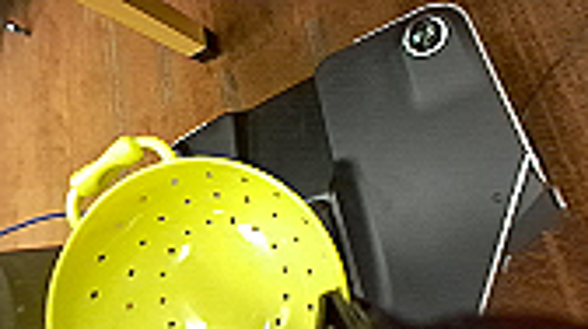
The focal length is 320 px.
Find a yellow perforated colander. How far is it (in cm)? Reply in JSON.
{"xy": [197, 250], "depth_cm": 16.7}
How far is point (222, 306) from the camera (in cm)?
16.3
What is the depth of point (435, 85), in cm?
42.7
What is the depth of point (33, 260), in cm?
16.2
